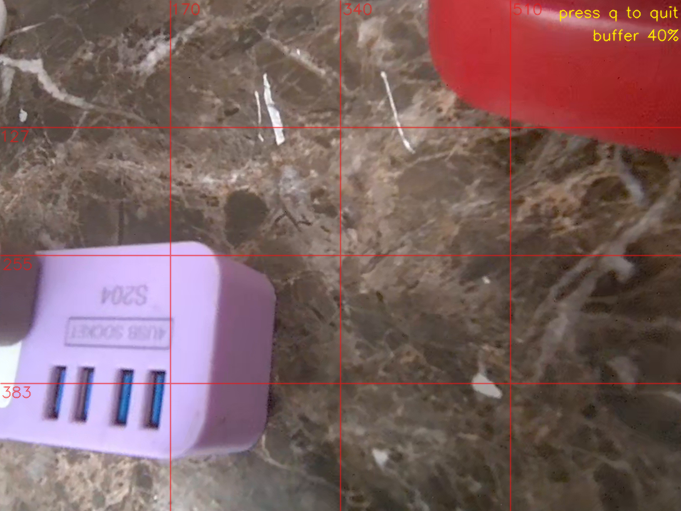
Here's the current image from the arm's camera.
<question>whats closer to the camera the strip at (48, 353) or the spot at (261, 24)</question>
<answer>The strip at (48, 353)</answer>
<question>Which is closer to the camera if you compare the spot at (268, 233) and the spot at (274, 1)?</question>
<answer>The spot at (268, 233)</answer>
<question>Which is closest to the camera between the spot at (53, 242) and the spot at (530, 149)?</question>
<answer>The spot at (530, 149)</answer>
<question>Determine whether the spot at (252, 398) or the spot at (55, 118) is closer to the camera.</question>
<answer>The spot at (252, 398)</answer>
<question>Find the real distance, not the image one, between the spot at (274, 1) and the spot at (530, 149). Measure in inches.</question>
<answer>About 4.0 inches</answer>
